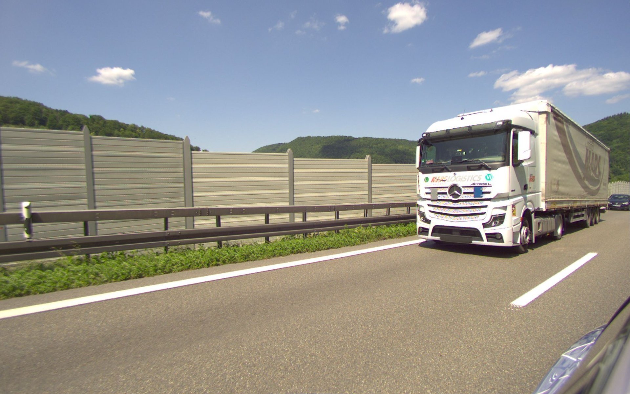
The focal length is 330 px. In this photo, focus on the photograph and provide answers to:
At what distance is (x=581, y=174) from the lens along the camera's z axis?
1242 cm

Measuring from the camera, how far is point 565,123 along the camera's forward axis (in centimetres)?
1063

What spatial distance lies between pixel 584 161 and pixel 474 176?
810 centimetres

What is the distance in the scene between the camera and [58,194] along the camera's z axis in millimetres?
9339

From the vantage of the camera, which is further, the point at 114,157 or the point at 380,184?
the point at 380,184

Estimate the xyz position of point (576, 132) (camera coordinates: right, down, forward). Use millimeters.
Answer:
(9587, -2117, 11767)

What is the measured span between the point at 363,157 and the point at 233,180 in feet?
20.0

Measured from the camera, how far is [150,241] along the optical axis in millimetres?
6335

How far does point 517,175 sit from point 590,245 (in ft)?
12.3

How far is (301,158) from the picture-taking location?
13666 millimetres

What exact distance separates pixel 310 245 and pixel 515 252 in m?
5.11

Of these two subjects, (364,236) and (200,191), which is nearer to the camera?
(364,236)

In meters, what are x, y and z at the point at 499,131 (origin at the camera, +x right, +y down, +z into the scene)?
(5.32, -1.67, 9.16)

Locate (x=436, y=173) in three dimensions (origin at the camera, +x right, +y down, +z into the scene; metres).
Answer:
(3.43, -0.53, 8.88)

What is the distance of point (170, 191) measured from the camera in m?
11.3

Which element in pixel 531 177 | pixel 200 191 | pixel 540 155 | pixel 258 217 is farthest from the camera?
pixel 258 217

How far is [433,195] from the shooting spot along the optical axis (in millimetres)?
8924

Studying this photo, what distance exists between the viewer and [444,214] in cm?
862

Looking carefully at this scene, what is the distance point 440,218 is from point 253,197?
23.2ft

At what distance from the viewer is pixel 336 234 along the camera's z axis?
9530 mm

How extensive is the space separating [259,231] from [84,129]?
20.6ft

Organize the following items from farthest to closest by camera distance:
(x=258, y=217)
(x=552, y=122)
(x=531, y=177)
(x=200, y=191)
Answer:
(x=258, y=217) > (x=200, y=191) > (x=552, y=122) > (x=531, y=177)

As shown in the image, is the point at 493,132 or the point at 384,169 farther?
the point at 384,169
